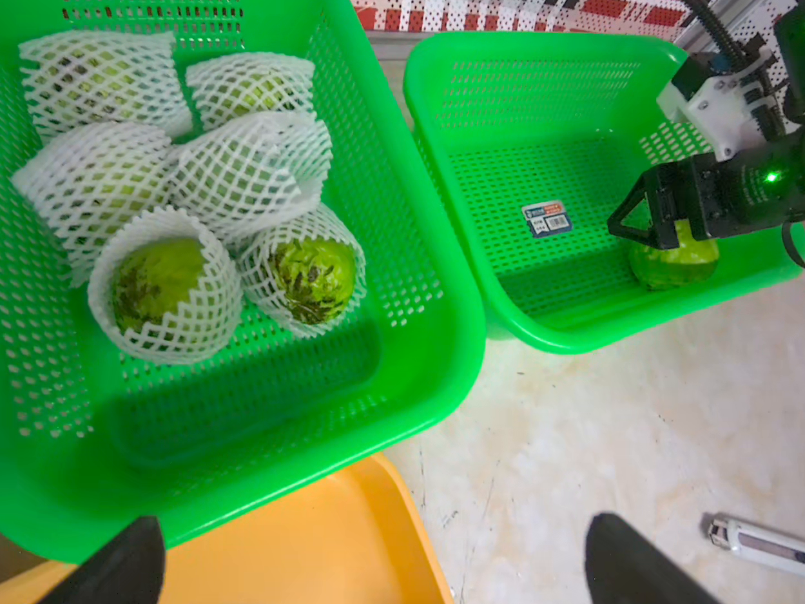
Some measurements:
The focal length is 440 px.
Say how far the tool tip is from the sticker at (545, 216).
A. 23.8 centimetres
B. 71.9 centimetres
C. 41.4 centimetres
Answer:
C. 41.4 centimetres
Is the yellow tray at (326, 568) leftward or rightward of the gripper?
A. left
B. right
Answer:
A. left
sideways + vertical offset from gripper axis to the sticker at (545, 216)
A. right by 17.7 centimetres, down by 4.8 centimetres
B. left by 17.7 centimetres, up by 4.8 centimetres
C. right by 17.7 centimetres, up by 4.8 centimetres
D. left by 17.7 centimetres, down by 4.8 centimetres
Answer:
A. right by 17.7 centimetres, down by 4.8 centimetres
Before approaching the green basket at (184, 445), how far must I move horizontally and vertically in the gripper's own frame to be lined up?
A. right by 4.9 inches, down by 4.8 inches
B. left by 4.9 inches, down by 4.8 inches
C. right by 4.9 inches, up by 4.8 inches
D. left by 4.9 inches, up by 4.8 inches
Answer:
B. left by 4.9 inches, down by 4.8 inches
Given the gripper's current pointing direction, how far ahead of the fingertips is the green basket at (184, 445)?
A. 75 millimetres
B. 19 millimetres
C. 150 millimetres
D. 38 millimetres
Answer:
C. 150 millimetres
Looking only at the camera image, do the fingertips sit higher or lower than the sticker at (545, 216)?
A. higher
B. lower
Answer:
B. lower
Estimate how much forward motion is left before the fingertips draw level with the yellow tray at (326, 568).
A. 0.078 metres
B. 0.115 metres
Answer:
B. 0.115 metres
